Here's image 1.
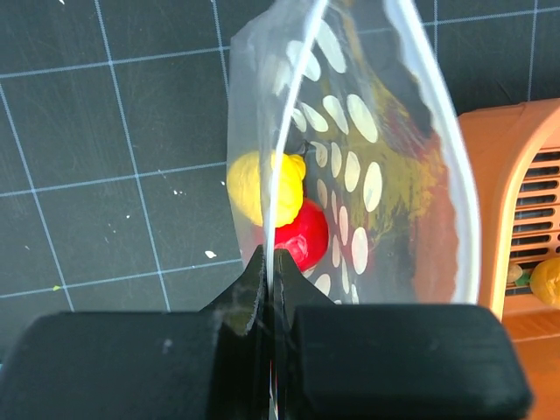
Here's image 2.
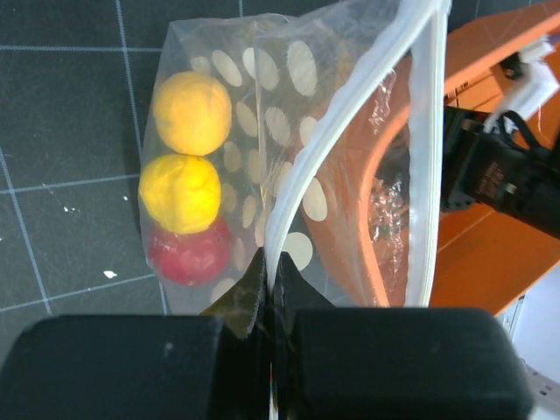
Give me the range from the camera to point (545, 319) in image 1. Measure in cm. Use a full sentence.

Relative to the camera, point (545, 319) in image 1 sits at a depth of 39.5 centimetres.

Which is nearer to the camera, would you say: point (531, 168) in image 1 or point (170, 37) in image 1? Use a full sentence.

In the depth comparison of point (531, 168) in image 1 and point (170, 37) in image 1, the closer one is point (170, 37) in image 1.

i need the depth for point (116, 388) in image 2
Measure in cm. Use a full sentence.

Point (116, 388) in image 2 lies at roughly 3.0 centimetres from the camera.

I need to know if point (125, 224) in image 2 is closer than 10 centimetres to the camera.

No

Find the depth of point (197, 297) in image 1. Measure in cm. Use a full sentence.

Point (197, 297) in image 1 has a depth from the camera of 38.9 centimetres.

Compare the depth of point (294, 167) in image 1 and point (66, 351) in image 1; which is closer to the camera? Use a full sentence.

In the depth comparison of point (294, 167) in image 1 and point (66, 351) in image 1, the closer one is point (66, 351) in image 1.

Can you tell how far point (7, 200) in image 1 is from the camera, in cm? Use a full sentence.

The distance from the camera to point (7, 200) in image 1 is 34.2 centimetres.

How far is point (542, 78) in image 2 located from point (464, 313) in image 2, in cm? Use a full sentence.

The vector from point (542, 78) in image 2 to point (464, 313) in image 2 has a length of 34.4 centimetres.

